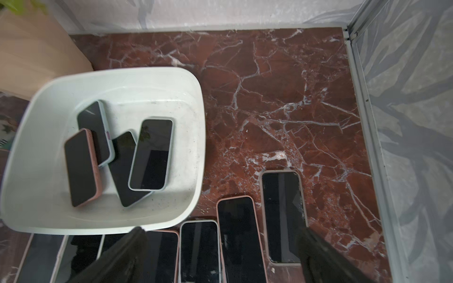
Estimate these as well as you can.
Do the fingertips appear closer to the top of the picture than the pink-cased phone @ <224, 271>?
Yes.

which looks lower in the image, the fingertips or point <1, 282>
Point <1, 282>.

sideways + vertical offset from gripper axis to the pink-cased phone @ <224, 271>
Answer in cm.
0.4 cm to the right, 22.9 cm down.

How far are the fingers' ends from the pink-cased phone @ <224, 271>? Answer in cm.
24.7 cm.

